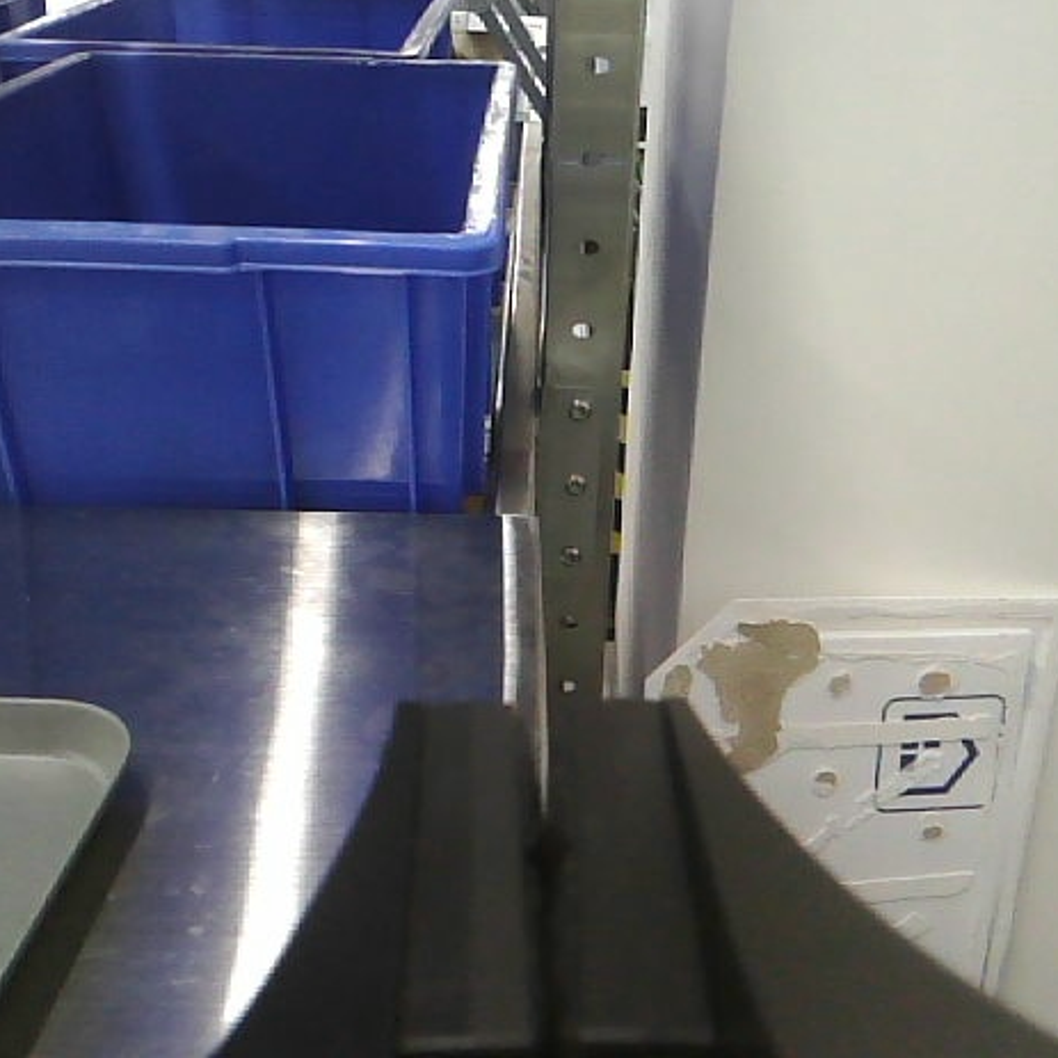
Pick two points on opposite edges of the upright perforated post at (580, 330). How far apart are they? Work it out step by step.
Actual size ~ 5.4 cm
Edge pixels: (542, 329), (629, 333)
Size in the image = sqrt((629 - 542)**2 + (333 - 329)**2) = 87 px
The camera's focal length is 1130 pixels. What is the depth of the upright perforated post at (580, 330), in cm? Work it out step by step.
Depth = focal length * actual size / size in the image = 1130 * 5.4 / 87 = 70.1 cm
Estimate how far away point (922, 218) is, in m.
0.74
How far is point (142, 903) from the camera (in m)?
0.32
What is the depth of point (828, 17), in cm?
69.6
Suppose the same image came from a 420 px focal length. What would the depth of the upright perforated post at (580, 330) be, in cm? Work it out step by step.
Depth = focal length * actual size / size in the image = 420 * 5.4 / 87 = 26.1 cm
